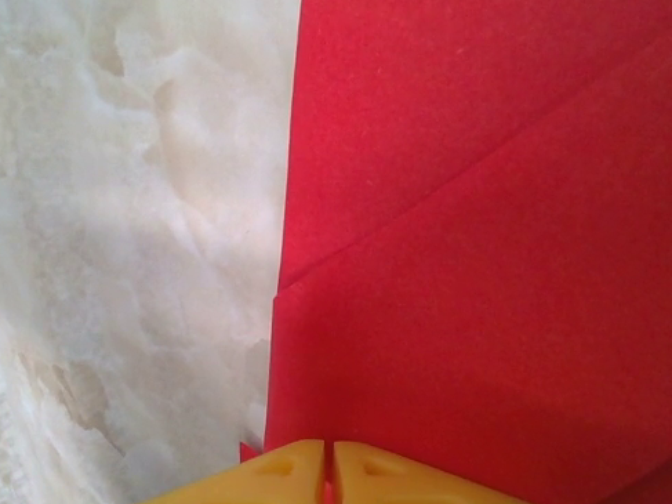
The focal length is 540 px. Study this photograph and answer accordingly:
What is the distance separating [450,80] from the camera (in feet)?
0.204

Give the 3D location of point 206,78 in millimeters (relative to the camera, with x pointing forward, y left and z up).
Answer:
(93, 22, 30)

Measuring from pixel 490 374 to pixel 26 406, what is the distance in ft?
0.698

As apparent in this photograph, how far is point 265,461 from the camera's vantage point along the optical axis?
8.0 centimetres

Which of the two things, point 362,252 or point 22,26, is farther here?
point 22,26

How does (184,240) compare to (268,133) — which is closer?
(268,133)

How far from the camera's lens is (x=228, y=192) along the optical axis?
96 millimetres

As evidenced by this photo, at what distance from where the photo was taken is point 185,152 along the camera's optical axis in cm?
10.2

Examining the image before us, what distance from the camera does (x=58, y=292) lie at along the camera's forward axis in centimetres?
16.2

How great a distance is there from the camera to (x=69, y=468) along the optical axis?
0.198 m

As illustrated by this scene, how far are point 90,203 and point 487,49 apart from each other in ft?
0.354

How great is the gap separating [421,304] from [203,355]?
0.198 feet

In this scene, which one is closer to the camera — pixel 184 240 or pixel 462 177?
pixel 462 177

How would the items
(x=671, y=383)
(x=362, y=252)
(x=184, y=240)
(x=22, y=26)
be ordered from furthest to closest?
(x=22, y=26)
(x=184, y=240)
(x=362, y=252)
(x=671, y=383)

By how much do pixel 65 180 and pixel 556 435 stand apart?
12.9 centimetres

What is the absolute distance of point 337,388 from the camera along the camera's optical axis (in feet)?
0.282

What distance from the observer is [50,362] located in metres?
0.183

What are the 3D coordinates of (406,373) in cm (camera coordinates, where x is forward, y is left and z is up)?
(7.6, -1.0, -1.7)

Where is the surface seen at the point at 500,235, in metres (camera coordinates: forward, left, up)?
(0.063, -0.019, 0.002)

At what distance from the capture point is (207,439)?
0.404 ft

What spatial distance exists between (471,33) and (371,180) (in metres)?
0.022

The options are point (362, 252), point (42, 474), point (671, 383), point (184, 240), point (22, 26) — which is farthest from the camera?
point (42, 474)

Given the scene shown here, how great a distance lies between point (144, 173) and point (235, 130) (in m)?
0.033
